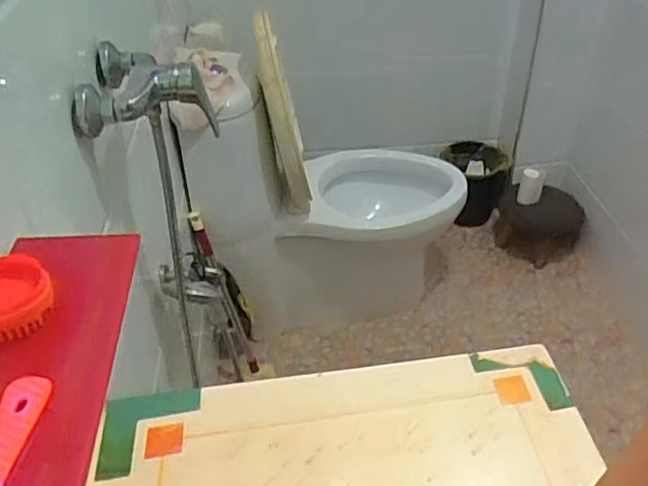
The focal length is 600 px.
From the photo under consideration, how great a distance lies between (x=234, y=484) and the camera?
0.613 m

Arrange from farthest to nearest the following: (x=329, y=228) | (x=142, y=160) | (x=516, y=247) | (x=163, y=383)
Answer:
(x=516, y=247) > (x=329, y=228) > (x=163, y=383) > (x=142, y=160)

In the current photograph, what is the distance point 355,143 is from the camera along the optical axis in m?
2.925

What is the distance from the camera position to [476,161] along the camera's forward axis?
6.613 ft

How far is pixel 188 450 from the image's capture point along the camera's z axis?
642mm

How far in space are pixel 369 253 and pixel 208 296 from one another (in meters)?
0.756

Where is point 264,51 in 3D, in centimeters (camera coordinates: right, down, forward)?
(-13.0, -42.8, 135.7)

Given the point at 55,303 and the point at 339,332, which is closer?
the point at 55,303

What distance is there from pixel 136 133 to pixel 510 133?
1493 mm

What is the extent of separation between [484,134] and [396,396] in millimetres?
1574

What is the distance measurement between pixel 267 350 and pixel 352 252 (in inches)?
13.92

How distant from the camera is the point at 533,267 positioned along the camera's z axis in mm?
1944

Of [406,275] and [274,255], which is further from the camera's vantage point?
[406,275]

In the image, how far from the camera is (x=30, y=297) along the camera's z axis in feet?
1.493

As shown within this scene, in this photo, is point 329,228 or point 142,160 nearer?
point 142,160

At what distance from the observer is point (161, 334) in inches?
46.55

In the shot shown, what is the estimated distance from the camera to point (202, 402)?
0.681 meters

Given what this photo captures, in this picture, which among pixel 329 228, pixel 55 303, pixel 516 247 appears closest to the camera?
pixel 55 303

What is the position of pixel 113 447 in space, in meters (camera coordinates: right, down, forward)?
(-0.217, 0.212, 0.659)

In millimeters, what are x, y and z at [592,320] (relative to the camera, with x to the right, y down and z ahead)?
(826, 239, 1785)

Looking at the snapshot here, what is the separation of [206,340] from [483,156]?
109.2 centimetres

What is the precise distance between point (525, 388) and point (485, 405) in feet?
0.182

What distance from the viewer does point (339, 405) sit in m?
0.665
